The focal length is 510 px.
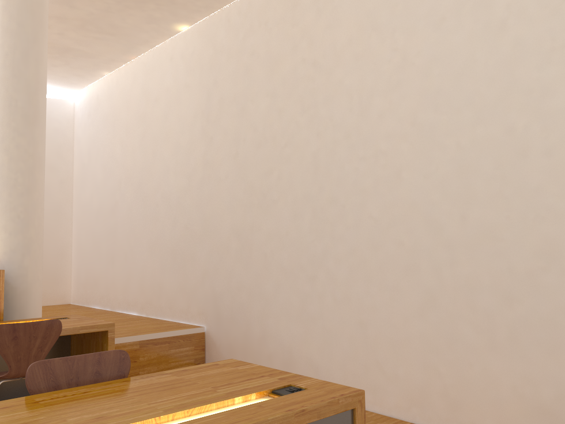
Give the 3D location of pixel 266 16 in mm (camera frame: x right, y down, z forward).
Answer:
(-138, -1709, 4472)

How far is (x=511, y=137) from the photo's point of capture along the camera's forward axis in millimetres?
2806

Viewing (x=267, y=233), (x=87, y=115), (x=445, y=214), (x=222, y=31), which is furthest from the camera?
(x=87, y=115)

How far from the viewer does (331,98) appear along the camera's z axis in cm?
384

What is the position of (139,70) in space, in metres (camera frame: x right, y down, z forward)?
(-1.77, -1.75, 6.32)

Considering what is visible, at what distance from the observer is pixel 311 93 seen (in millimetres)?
4012

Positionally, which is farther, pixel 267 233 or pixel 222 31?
pixel 222 31

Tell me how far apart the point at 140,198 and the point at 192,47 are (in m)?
1.90

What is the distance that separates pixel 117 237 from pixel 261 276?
9.70ft

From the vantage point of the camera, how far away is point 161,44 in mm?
5918

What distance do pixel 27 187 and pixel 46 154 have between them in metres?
3.54

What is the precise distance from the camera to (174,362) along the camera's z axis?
186 inches

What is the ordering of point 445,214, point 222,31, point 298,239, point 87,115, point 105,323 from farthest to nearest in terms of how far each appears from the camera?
point 87,115 → point 222,31 → point 298,239 → point 105,323 → point 445,214

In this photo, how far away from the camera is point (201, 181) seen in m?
5.15

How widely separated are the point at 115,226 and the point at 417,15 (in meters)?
4.75

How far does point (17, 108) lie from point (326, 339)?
10.7 ft

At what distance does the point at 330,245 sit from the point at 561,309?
1625 millimetres

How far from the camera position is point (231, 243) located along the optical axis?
186 inches

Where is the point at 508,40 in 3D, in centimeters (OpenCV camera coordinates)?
(126, -95, 284)

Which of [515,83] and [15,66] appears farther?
[15,66]

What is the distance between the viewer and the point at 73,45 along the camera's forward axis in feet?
19.8

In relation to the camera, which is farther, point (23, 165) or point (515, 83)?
point (23, 165)

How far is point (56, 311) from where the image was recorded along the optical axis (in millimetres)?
6618
